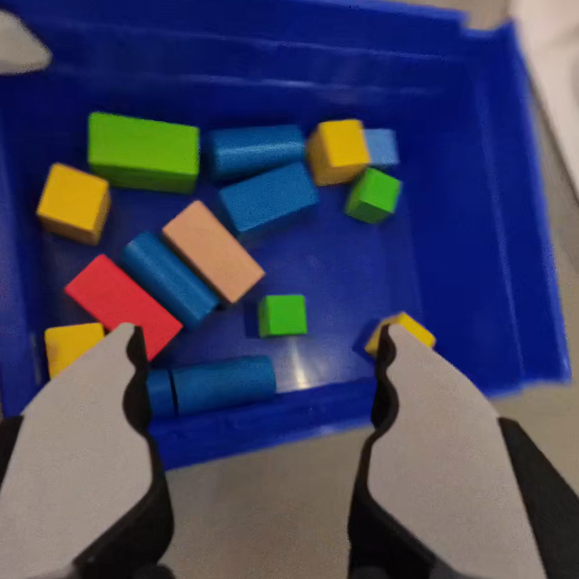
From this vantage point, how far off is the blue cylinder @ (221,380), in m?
0.236 m.
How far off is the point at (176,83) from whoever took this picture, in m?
0.249 m.
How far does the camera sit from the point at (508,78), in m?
0.264 m.
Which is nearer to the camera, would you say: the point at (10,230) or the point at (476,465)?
The point at (476,465).
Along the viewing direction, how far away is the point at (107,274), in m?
0.228 m.
